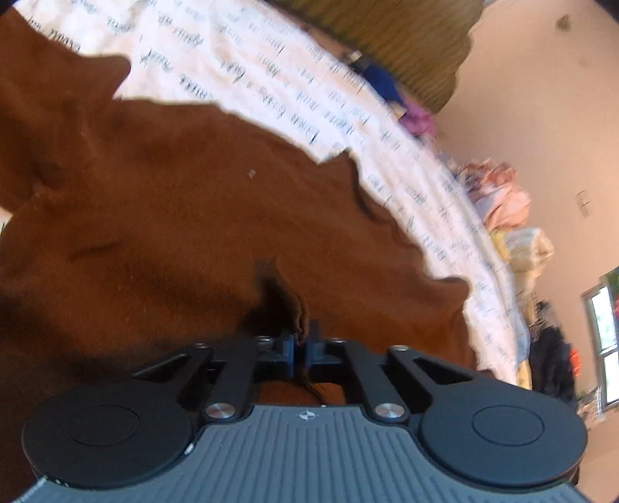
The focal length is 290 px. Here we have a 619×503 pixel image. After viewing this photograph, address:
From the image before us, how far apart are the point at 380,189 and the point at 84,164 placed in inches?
11.93

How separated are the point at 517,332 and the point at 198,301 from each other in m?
0.66

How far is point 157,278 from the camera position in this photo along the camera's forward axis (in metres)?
0.12

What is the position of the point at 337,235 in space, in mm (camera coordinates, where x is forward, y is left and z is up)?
(231, -25, 21)

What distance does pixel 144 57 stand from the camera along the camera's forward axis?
17.0cm

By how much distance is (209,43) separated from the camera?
0.23 m

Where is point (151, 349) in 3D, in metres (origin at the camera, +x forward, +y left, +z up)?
(0.107, 0.066, -0.038)

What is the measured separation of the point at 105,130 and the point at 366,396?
185 mm

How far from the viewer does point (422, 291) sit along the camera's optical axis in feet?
0.86

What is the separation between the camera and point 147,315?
0.376 ft

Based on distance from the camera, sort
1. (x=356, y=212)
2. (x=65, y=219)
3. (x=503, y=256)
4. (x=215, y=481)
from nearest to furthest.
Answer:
(x=215, y=481), (x=65, y=219), (x=356, y=212), (x=503, y=256)

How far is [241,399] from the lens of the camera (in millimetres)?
64

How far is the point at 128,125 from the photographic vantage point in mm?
139

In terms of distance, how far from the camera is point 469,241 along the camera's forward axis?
507 millimetres

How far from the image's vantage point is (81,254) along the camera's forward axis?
0.10 m

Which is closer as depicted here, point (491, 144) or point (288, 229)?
point (288, 229)

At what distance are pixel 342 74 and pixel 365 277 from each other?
0.36m

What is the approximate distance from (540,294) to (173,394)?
2.24 m

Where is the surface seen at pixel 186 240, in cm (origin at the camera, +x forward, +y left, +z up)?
(14.2, 6.2, 1.1)

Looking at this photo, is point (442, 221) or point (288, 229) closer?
point (288, 229)

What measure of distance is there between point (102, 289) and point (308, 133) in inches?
9.78

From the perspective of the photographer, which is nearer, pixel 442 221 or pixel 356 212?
pixel 356 212

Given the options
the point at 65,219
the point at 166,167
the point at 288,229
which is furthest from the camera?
the point at 288,229
